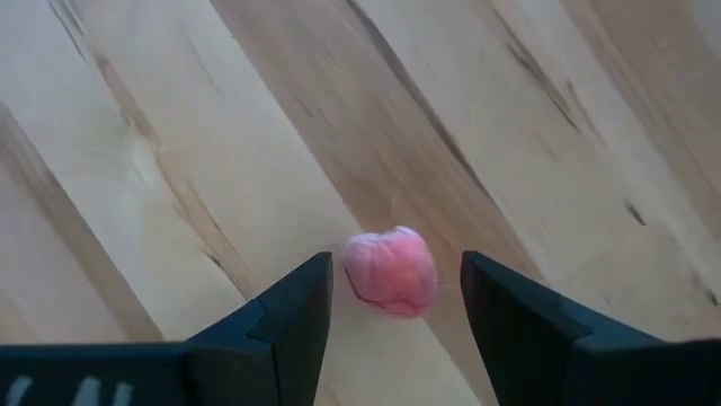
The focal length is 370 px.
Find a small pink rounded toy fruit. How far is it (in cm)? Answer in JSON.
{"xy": [392, 272], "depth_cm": 11.6}
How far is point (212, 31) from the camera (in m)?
0.13
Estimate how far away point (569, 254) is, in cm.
12.7
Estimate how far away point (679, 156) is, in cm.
12.3
